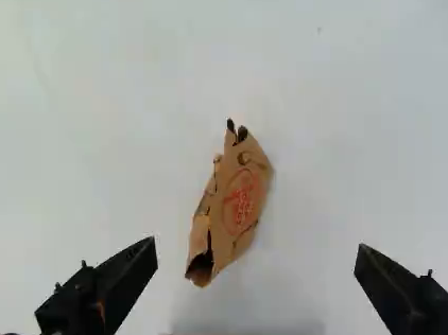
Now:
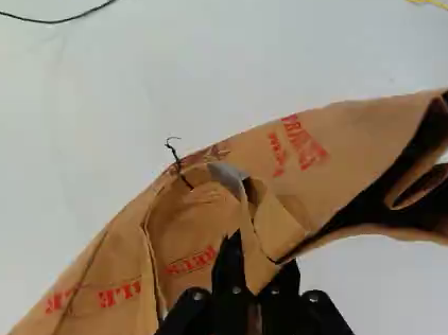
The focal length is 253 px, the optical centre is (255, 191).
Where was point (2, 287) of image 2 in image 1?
[12, 197]
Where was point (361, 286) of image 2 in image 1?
[333, 164]
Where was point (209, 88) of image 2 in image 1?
out of view
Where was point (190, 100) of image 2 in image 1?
[157, 2]
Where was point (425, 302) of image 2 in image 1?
[389, 173]
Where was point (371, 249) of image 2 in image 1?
[342, 132]
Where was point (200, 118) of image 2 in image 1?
[170, 20]
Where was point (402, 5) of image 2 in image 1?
out of view
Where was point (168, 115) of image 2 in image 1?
[137, 19]
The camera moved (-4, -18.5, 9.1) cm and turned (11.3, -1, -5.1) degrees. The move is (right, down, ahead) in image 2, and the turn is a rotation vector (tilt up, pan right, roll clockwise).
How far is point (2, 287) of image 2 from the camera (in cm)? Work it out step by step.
Match in image 1: (12, 197)
Lens distortion: too large to triangulate
Estimated depth ≈ 76.9 cm
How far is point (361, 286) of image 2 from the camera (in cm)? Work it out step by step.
Match in image 1: (333, 164)
Lens distortion: small
Corrected for the turn = (333, 164) rotated by (-11.3, 1, 5.1) degrees = (338, 221)
Disparity in y = 221 - 286 = -65 px
Pixels from centre = 221 - 191 = 30 px
Depth = (focal length · move down - pixels from centre · move ahead) / disparity = (253 · (-18.5) - 30 · 9.1) / (-65) = (-4680.5 - 273) / (-65) = -4953.5 / (-65) = 76.2 cm
